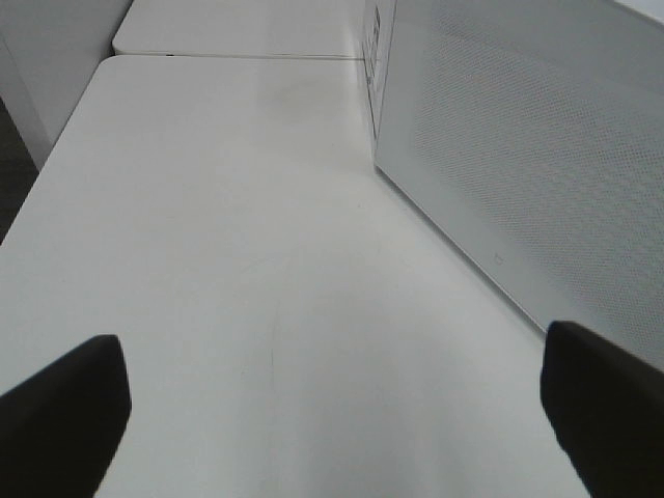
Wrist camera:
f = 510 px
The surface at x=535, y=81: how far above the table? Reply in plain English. The surface at x=535, y=81 is 18.6 centimeters above the table.
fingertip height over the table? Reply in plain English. The fingertips are 25.3 centimeters off the table.
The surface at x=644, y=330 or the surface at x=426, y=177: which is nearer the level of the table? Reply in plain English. The one that's lower is the surface at x=426, y=177.
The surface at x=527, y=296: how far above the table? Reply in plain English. Measured up from the table, the surface at x=527, y=296 is at 2.6 centimeters.
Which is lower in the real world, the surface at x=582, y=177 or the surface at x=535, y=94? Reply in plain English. Of the surface at x=582, y=177 and the surface at x=535, y=94, the surface at x=582, y=177 is lower.
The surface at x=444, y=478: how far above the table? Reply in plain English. The surface at x=444, y=478 is 0.0 centimeters above the table.
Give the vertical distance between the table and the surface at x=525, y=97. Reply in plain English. Measured up from the table, the surface at x=525, y=97 is at 17.3 centimeters.
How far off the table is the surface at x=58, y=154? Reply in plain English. Measured up from the table, the surface at x=58, y=154 is at 0.0 centimeters.
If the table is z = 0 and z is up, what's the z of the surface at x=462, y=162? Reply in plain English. The surface at x=462, y=162 is 9.3 centimeters above the table.
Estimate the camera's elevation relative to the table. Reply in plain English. The camera is 36.3 centimeters above the table.
